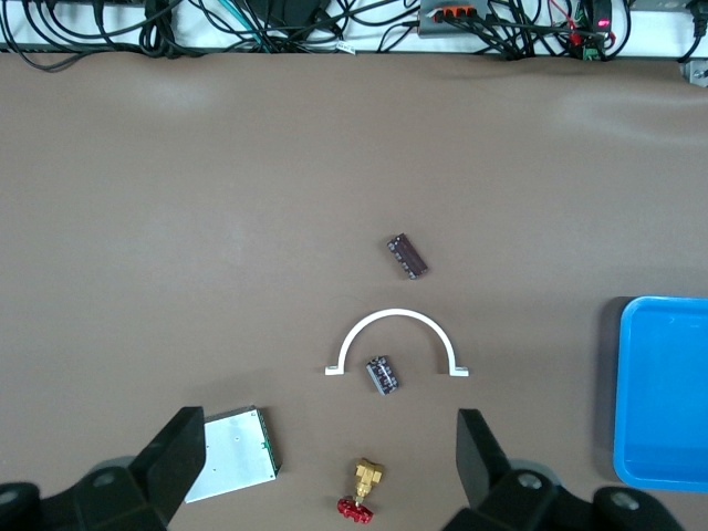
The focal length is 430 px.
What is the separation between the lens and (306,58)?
0.62m

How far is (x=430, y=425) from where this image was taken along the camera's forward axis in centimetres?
61.3

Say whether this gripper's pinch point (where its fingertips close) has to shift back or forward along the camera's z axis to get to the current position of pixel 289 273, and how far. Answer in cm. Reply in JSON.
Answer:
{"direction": "forward", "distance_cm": 45.4}

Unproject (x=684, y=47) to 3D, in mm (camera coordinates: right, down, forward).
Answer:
(476, -325, 621)

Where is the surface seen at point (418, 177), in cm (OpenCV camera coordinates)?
(8.8, -13.4, 61.9)

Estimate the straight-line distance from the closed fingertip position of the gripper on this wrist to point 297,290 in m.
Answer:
0.46

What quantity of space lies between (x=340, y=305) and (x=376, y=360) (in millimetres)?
92

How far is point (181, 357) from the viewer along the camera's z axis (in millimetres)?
618

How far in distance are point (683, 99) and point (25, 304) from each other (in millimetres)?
1001

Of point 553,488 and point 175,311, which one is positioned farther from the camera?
point 175,311

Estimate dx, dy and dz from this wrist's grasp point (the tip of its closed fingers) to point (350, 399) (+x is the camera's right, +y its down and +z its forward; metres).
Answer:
(0.000, 0.124, 0.451)

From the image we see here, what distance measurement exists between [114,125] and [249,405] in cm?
45.4

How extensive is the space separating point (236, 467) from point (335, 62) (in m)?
0.59

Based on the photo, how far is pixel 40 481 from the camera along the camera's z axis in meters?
0.61

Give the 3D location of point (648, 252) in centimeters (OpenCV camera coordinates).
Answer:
(42.0, -2.5, 61.3)

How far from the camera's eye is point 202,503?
2.013 ft

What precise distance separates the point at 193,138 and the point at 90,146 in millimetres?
153

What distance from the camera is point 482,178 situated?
618 millimetres

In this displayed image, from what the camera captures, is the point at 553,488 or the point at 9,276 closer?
the point at 553,488

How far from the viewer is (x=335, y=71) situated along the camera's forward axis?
2.041 feet

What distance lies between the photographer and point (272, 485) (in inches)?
24.18

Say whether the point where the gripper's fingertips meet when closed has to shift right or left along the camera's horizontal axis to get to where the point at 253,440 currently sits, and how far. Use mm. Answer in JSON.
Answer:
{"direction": "left", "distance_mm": 131}

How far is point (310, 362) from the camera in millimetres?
616

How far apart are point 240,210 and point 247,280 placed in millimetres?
101
